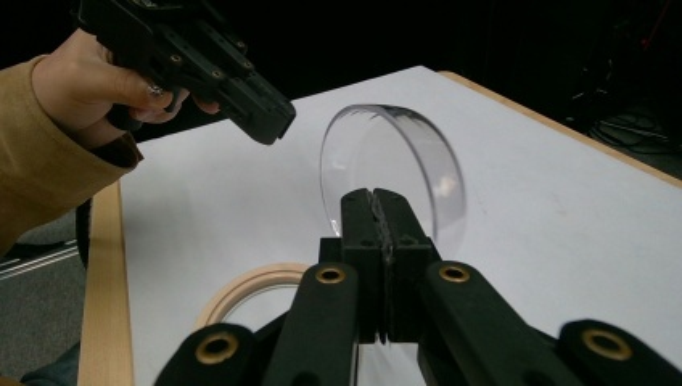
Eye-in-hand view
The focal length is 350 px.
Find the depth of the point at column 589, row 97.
151.8 centimeters.
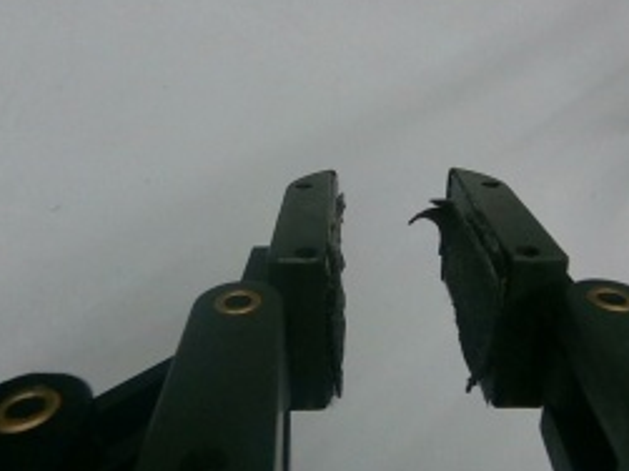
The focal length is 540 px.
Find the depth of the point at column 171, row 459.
5.3 centimeters.
